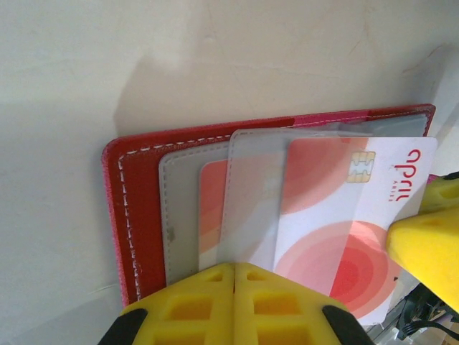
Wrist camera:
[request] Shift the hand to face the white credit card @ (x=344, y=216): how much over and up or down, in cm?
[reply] 4.1 cm to the right, then 1.2 cm up.
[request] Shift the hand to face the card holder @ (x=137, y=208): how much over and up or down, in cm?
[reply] 2.4 cm to the left, then 3.5 cm up.
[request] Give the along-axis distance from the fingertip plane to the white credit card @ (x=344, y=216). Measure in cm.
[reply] 1.8 cm.
